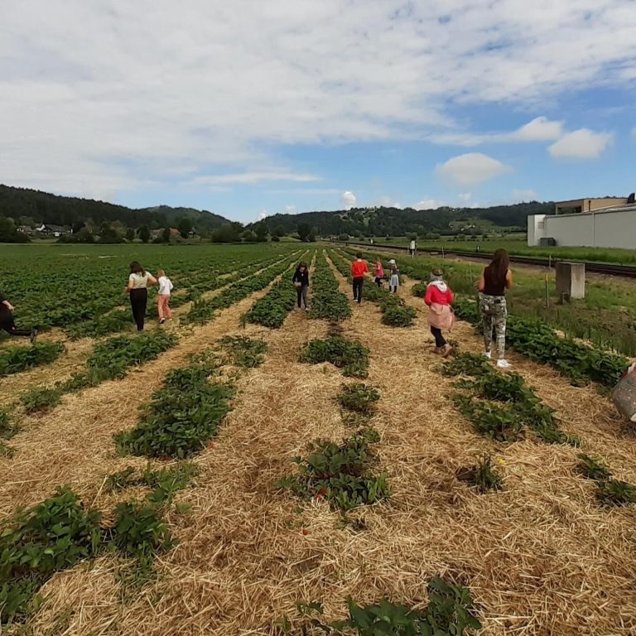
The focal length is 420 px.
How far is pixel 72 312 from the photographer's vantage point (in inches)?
492

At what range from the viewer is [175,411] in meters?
5.54

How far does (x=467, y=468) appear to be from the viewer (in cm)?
450

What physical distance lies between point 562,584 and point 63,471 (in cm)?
470

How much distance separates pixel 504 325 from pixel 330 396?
3.64 m

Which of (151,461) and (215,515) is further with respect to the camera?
(151,461)

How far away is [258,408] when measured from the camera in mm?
6199

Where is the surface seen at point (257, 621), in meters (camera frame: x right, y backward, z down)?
(-0.40, -2.76, 1.98)

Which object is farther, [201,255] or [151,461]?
[201,255]

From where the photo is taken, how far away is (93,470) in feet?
14.8

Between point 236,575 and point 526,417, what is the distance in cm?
410

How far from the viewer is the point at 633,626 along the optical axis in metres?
2.66

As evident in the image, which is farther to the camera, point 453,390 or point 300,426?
point 453,390

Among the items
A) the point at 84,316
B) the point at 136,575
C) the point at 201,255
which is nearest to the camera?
the point at 136,575

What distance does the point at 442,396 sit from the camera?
650 centimetres

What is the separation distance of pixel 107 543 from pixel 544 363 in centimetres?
751

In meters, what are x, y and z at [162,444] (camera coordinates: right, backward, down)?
(-1.78, -4.84, 1.45)

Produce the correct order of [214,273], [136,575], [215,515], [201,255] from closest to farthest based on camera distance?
1. [136,575]
2. [215,515]
3. [214,273]
4. [201,255]

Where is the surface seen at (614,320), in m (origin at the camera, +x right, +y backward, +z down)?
(8.92, -12.72, 0.06)

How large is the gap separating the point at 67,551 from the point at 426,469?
332 cm

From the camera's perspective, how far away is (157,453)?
4.83m

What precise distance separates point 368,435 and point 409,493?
111cm

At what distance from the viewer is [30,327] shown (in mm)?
11195
